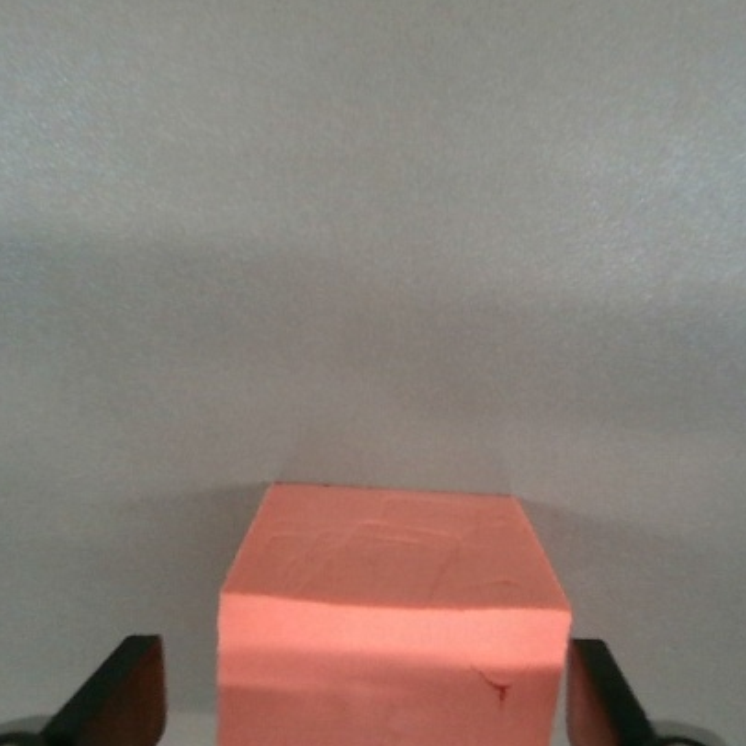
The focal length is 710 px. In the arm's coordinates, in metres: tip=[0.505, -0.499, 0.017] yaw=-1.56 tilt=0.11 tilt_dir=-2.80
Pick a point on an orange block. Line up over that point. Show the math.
Orange block: at (394, 671)
Where the gripper would land: (365, 681)
Gap right in the image ≈ 0.006 m
Gap up in the image ≈ 0.025 m
Image right, in the arm's axes = (cos(yaw), sin(yaw)) = (cos(-1.56), sin(-1.56)) = (0.011, -1.000)
Image up, in the arm's axes = (-sin(yaw), cos(yaw)) = (1.000, 0.011)
Move = gap right × image right + gap up × image up = 0.006 × (0.011, -1.000) + 0.025 × (1.000, 0.011) = (0.025, -0.006) m
Goal = tip + move = (0.505, -0.499) + (0.025, -0.006) = (0.530, -0.505) m
Distance to move = √(0.025² + (-0.006)²) = 0.026 m
Lined up before moving (within 0.02 m)? 0.026 ≥ 0.02, so no
